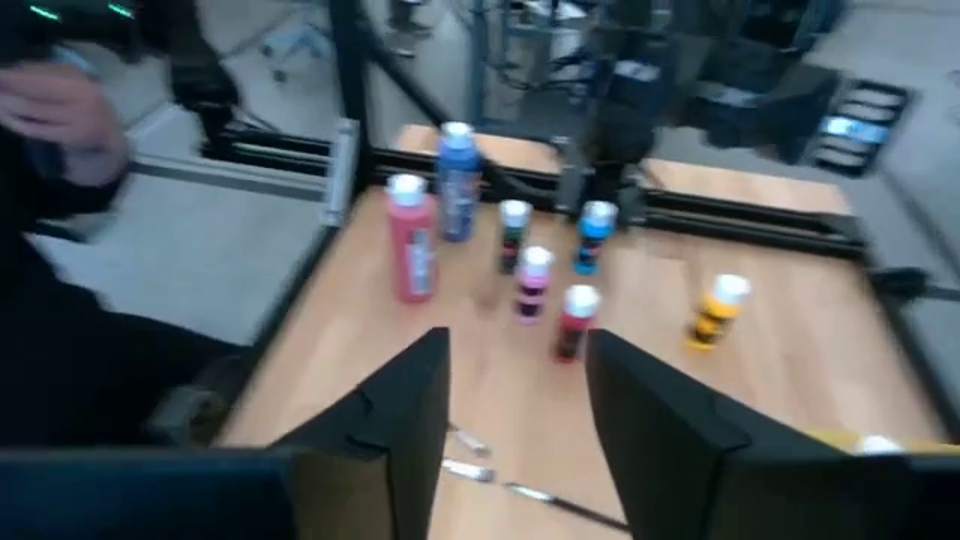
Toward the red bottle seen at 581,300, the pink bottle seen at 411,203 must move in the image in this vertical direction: down.
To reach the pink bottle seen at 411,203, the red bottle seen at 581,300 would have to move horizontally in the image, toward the left.
